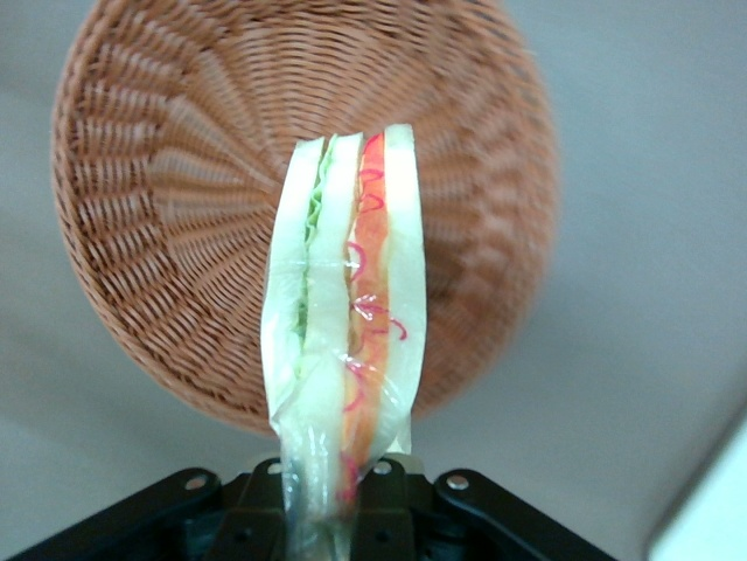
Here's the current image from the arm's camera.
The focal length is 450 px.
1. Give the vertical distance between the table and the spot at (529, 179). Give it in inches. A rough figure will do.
2 inches
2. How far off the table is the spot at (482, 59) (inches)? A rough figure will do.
2 inches
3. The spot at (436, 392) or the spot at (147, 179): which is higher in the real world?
the spot at (436, 392)
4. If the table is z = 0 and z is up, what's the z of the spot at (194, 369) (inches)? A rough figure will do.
2 inches
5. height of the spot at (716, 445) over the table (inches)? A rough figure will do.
0 inches
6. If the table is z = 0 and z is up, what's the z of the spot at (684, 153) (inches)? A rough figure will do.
0 inches
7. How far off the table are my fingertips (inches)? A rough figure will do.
6 inches
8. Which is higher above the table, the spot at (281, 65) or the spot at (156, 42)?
the spot at (156, 42)
